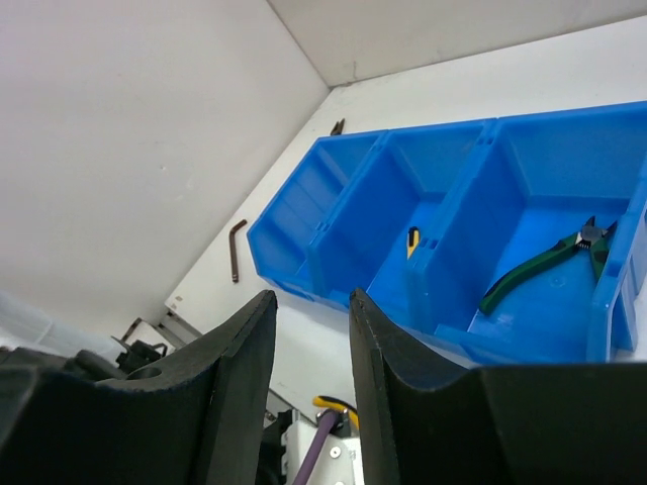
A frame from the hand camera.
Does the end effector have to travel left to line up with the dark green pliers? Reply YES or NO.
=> NO
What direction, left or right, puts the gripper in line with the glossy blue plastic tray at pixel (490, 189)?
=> right
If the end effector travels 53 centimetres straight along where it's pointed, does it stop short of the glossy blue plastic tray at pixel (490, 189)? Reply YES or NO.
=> NO
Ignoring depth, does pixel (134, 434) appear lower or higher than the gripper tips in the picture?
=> lower
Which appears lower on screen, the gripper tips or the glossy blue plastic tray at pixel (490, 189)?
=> the gripper tips
